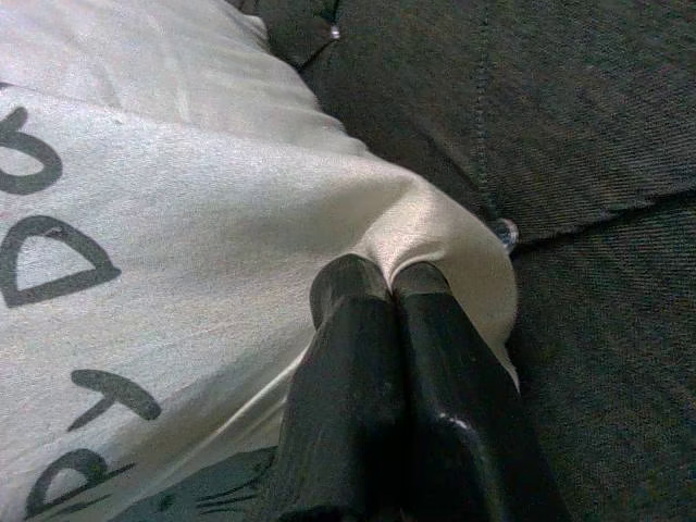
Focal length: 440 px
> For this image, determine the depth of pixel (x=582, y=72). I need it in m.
Approximately 0.144 metres
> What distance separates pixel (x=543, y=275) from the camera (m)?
Approximately 0.159 metres
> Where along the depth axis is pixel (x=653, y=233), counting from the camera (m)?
Approximately 0.129 metres
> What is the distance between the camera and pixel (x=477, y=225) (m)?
Approximately 0.125 metres
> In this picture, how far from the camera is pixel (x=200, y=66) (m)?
Approximately 0.170 metres
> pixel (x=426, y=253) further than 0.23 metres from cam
No
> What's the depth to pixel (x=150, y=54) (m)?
Approximately 0.157 metres
